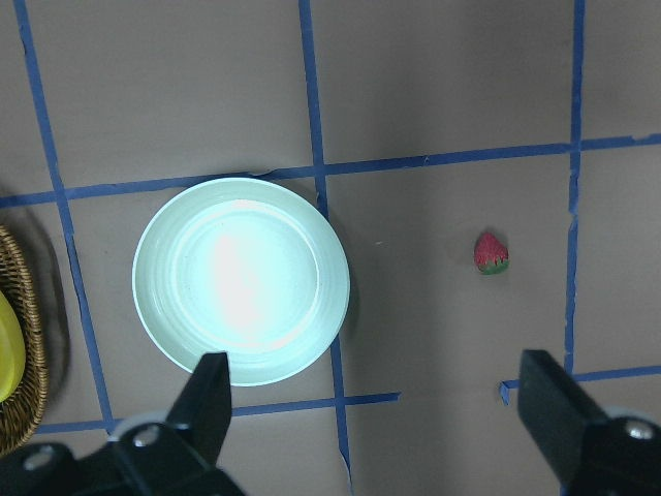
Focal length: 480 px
How far past the fingertips, in the pointing direction, is the strawberry at [492, 257]? -> Estimated 0.289 metres.
Check whether the strawberry at [492, 257] lies right of the TCP. -> Yes
How far are you from the plate at [242, 269]? Measure from the fingertips. -> 0.318 metres from the fingertips.
